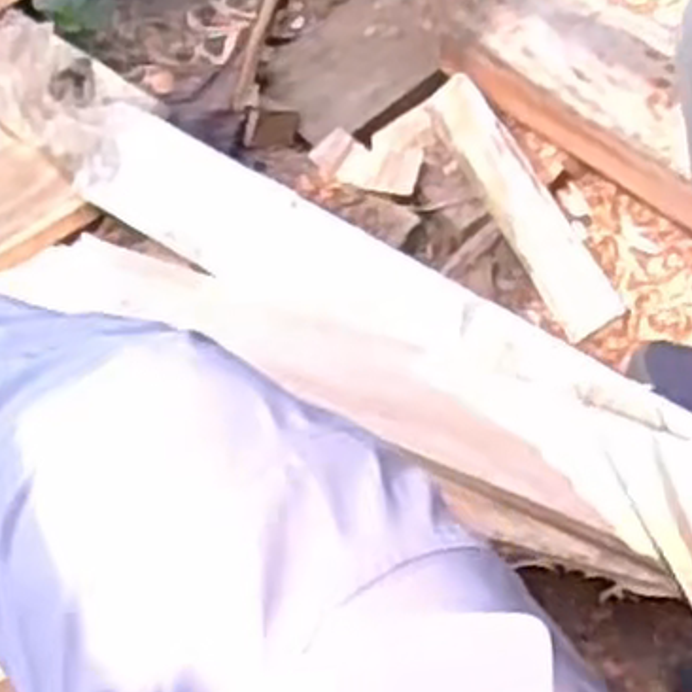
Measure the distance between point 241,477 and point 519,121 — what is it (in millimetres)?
619

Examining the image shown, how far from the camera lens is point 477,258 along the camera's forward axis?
1.05 m

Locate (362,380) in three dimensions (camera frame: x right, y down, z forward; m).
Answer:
(0.011, 0.022, 0.899)

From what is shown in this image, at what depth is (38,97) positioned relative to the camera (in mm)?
1200

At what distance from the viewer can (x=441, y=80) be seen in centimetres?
110.5

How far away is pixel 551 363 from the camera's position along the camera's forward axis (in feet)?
3.02

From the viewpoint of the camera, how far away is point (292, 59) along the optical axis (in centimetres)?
117.7

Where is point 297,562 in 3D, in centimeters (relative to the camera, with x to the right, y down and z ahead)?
(-1.6, 7.2, 47.2)

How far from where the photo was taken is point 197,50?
133.4 cm

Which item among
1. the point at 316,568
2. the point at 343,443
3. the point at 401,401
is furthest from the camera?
the point at 401,401

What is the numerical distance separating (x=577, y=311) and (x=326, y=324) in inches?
7.40

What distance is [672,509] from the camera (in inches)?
29.35

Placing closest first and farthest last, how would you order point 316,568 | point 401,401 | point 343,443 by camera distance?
point 316,568
point 343,443
point 401,401

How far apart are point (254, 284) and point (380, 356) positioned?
128 mm

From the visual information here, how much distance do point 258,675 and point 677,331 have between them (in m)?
0.62

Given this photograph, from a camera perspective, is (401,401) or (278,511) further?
(401,401)

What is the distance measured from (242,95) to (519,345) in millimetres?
344

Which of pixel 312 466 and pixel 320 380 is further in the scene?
pixel 320 380

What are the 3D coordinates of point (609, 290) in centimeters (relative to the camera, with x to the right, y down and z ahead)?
(19.3, -4.1, 99.8)

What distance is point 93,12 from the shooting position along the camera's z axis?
1.35 m

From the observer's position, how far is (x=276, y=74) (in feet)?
3.83

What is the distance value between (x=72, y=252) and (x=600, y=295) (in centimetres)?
41.1

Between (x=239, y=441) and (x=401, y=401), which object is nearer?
(x=239, y=441)
